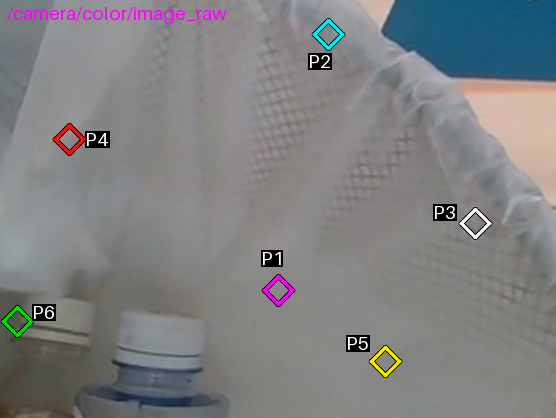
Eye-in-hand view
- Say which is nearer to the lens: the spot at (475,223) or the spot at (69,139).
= spot at (475,223)
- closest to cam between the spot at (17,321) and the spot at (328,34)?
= spot at (328,34)
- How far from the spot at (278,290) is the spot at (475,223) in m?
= 0.068
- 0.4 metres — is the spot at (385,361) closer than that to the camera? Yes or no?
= Yes
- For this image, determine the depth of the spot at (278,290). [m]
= 0.202
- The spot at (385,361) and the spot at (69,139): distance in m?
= 0.102
